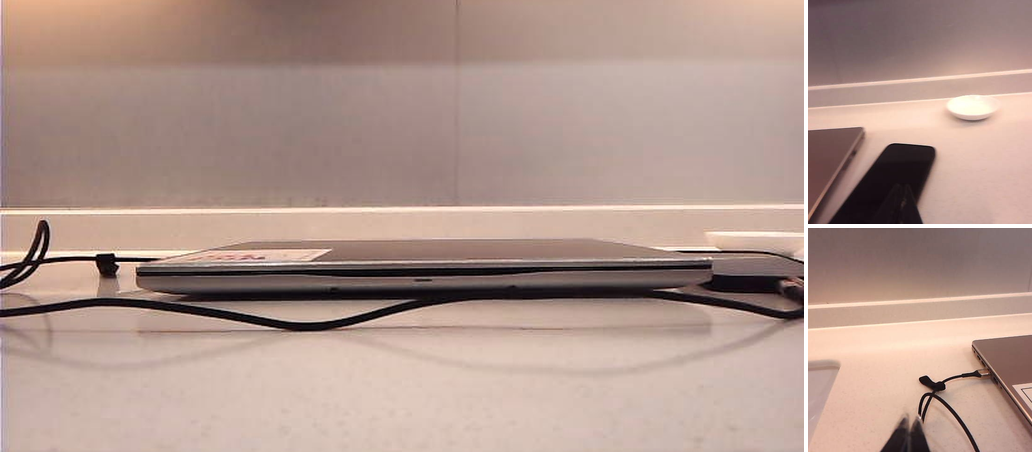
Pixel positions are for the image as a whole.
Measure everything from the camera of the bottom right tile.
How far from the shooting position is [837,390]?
30.4 cm

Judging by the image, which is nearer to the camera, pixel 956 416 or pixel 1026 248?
pixel 956 416

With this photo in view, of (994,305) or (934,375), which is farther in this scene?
(994,305)

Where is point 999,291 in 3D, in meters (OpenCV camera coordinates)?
(0.202, -0.124, 0.530)

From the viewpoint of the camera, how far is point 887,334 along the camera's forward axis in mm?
465

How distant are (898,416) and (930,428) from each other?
0.042m

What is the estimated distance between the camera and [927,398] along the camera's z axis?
278 millimetres

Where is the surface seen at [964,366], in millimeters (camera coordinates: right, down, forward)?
(72, 43, 339)

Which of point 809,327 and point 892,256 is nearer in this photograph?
point 892,256

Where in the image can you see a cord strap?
[932, 383]

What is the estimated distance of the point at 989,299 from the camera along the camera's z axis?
520mm

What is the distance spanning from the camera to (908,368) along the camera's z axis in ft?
1.124

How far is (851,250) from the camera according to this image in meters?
0.455

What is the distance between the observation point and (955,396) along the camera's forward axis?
278mm

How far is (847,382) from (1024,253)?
1.567 feet

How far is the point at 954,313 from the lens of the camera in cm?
52.6

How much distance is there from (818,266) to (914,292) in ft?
0.692

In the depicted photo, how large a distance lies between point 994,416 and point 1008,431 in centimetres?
2.3
